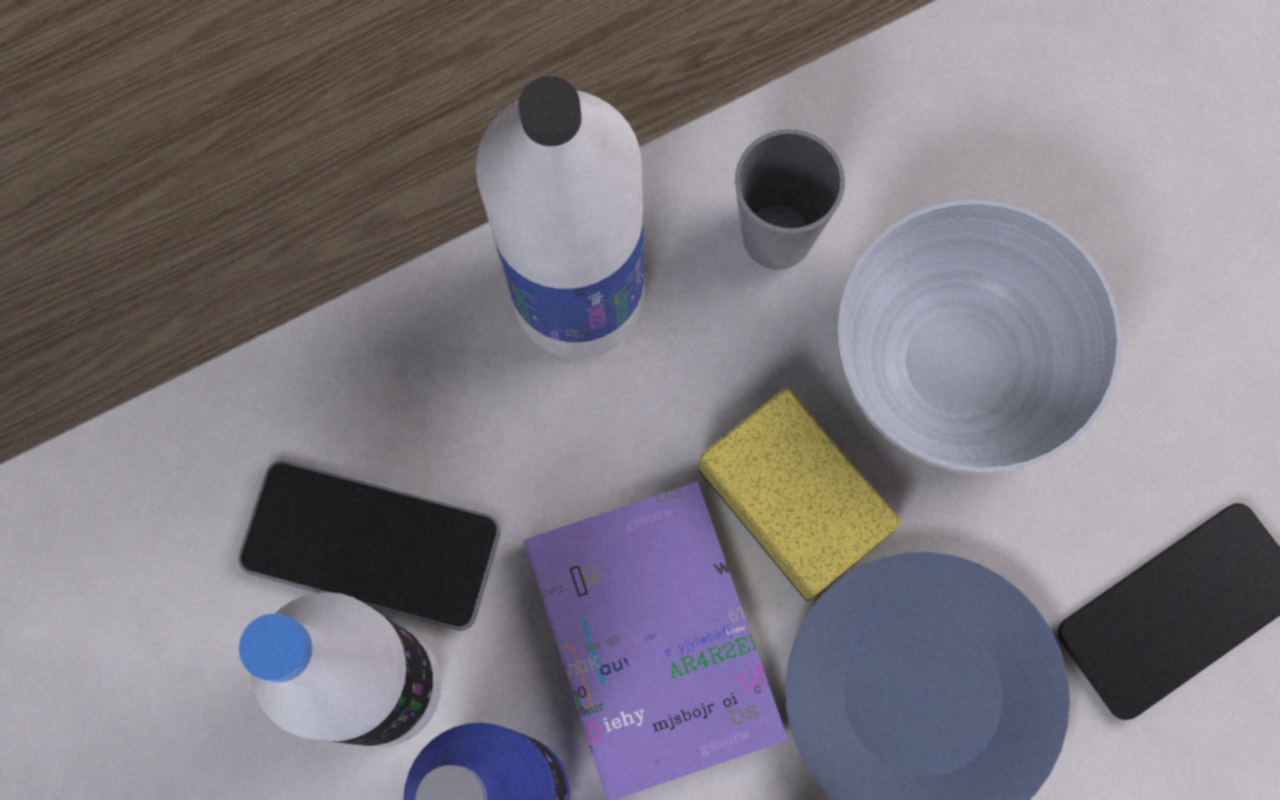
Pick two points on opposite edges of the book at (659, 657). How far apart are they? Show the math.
Real size ≈ 17.0 cm
Endpoints: (611, 510), (697, 770)
Size in pixels = sqrt((697 - 611)^2 + (770 - 510)^2) = 274 px
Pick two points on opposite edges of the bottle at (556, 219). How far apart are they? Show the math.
Real size ≈ 8.5 cm
Endpoints: (494, 238), (641, 195)
Size in pixels = sqrt((641 - 494)^2 + (238 - 195)^2) = 153 px
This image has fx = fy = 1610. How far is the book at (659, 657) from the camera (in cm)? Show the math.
Depth = focal length * real size / size in pixels = 1610 * 17.0 / 274 = 99.9 cm
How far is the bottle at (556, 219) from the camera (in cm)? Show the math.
Depth = focal length * real size / size in pixels = 1610 * 8.5 / 153 = 89.4 cm
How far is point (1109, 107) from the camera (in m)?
1.108
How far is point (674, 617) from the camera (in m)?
1.011
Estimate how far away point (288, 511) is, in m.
1.040
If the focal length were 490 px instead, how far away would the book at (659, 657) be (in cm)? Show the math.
Depth = focal length * real size / size in pixels = 490 * 17.0 / 274 = 30.4 cm
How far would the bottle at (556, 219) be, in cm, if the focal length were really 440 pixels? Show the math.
Depth = focal length * real size / size in pixels = 440 * 8.5 / 153 = 24.4 cm
